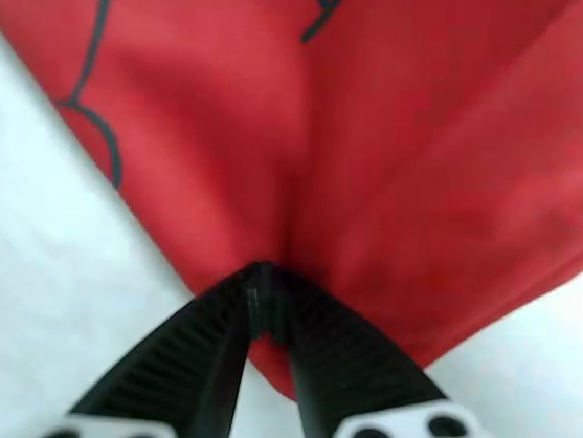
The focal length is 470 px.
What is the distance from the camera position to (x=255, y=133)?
0.121 metres

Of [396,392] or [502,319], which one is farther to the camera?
[502,319]

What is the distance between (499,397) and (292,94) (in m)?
0.103

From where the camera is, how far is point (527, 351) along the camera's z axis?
0.440ft

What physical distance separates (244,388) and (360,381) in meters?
0.056

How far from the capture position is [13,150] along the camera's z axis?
0.125m

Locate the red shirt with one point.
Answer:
(380, 115)

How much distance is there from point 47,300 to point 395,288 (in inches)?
3.70

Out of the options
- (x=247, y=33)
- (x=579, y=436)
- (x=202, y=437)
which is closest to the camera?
(x=202, y=437)

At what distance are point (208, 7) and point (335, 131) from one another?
0.042 meters

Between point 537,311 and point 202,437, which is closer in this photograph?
point 202,437

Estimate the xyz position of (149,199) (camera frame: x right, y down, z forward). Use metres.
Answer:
(-0.036, -0.005, 0.119)

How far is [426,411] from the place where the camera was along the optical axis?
7.9 centimetres

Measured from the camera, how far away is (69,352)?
0.436 feet

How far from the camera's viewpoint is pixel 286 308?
0.115 metres

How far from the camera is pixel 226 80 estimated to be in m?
0.117

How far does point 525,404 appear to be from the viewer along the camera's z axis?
0.448 ft

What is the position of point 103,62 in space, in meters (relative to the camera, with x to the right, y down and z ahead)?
(-0.045, -0.037, 0.113)
